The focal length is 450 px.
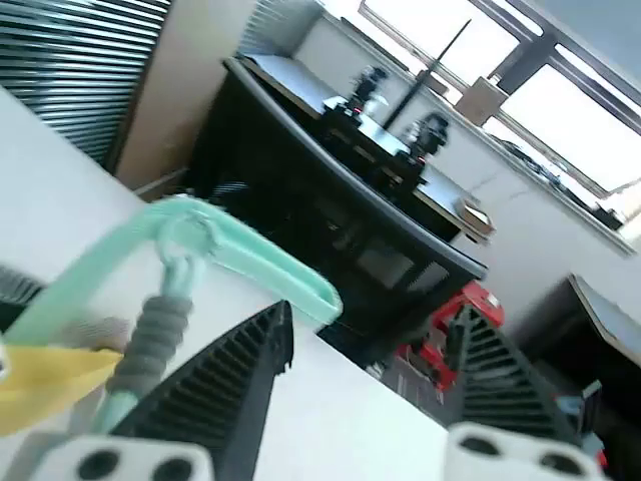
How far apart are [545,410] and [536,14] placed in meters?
2.375

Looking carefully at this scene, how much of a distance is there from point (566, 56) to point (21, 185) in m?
2.267

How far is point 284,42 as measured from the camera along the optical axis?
1.715 metres

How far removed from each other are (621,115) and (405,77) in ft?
3.316

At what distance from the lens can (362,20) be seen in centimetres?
222.6

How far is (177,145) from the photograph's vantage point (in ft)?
4.908

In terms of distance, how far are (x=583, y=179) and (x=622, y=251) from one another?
0.396 meters

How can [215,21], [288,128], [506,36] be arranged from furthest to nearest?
[506,36], [215,21], [288,128]

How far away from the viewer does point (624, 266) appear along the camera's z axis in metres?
2.254

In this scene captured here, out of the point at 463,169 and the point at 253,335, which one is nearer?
the point at 253,335

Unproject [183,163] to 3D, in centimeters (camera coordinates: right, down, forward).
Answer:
(-52.4, -27.7, 162.6)

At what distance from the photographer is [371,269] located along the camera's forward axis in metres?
0.696

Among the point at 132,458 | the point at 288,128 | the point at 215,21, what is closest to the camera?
the point at 132,458

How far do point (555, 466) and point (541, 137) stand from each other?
8.032 feet

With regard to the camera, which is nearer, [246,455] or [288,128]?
[246,455]

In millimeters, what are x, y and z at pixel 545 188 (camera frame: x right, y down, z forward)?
(1055, -254, 2218)

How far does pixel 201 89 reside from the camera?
1408 mm

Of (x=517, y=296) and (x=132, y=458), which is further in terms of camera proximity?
(x=517, y=296)

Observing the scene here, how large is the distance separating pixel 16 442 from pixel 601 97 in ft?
7.977

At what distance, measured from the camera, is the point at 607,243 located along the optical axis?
222.8 cm

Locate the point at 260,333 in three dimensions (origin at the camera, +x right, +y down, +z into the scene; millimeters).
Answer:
(-18, 24, 118)

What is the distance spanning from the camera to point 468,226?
1633 millimetres

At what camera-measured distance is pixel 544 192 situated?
2.225 m
